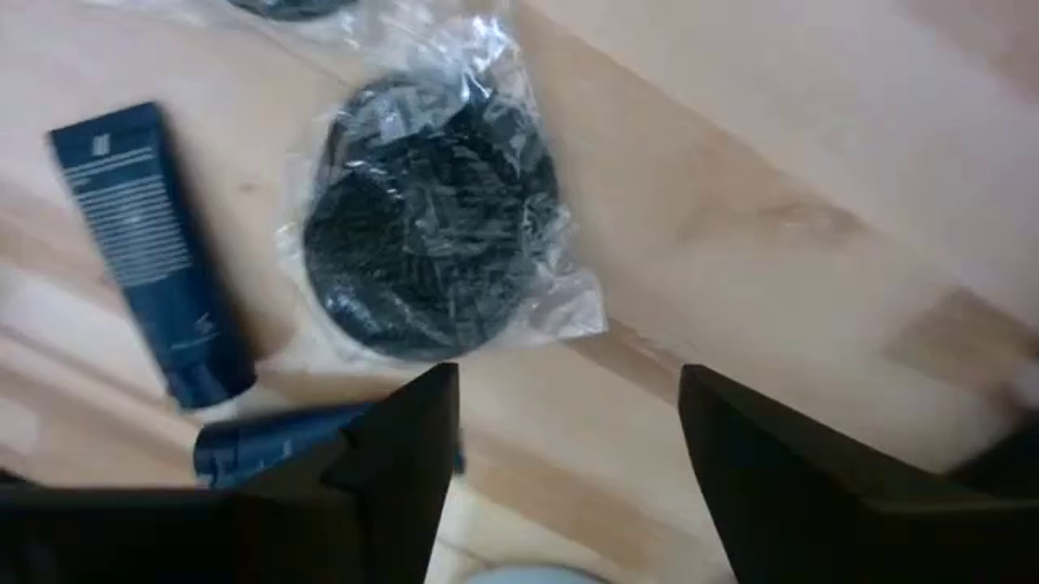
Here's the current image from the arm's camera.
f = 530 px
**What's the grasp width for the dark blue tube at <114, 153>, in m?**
Looks like 0.031m.

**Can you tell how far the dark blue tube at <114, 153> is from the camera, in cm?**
16.6cm, roughly.

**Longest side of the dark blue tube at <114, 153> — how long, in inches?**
Roughly 4.0in.

